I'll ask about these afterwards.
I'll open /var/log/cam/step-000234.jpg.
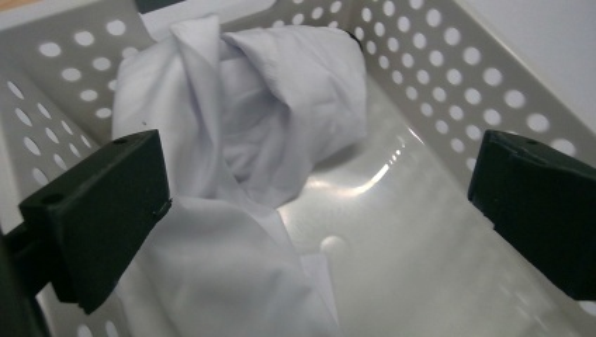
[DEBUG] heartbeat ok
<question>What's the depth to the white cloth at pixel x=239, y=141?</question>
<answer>17.2 centimetres</answer>
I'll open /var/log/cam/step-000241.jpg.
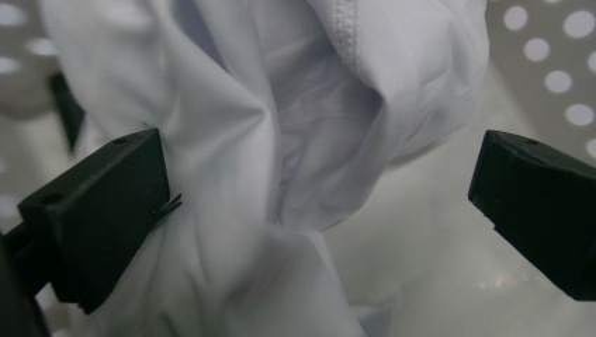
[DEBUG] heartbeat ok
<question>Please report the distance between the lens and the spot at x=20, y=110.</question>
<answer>11.4 centimetres</answer>
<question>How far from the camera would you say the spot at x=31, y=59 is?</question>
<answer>10.2 centimetres</answer>
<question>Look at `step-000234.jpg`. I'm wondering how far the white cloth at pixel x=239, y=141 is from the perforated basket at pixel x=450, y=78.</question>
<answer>12.5 centimetres</answer>
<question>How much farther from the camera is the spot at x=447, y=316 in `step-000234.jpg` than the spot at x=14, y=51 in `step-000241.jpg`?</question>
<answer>7.5 centimetres</answer>
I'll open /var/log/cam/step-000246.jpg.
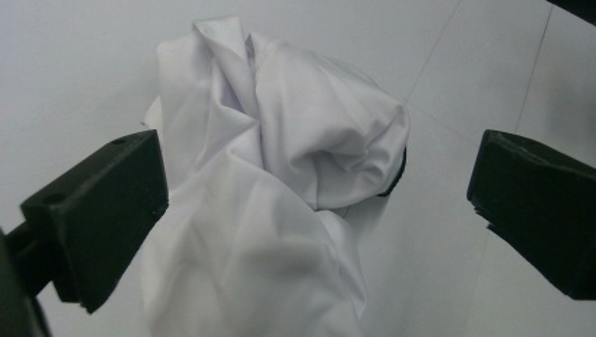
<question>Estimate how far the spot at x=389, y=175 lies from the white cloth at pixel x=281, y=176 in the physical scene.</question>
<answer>5.7 centimetres</answer>
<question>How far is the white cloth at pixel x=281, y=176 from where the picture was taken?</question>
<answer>13.2 centimetres</answer>
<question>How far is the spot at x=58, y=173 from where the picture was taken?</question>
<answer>16.7 centimetres</answer>
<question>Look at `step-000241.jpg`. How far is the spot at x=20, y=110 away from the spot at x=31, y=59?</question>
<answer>2.4 centimetres</answer>
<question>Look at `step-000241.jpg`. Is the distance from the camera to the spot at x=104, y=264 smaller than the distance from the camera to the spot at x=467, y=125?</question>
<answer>yes</answer>
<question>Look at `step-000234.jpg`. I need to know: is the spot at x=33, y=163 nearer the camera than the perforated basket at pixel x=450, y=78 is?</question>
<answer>yes</answer>
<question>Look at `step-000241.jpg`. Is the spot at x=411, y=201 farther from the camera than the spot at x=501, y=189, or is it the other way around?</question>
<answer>the spot at x=411, y=201</answer>
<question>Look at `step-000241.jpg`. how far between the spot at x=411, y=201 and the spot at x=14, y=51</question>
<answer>14.8 centimetres</answer>
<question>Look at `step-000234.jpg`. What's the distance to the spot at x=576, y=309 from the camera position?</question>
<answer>16.3 centimetres</answer>
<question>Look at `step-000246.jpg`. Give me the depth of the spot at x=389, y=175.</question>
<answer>15.2 centimetres</answer>
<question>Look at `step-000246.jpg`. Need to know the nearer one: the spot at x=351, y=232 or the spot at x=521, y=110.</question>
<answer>the spot at x=351, y=232</answer>
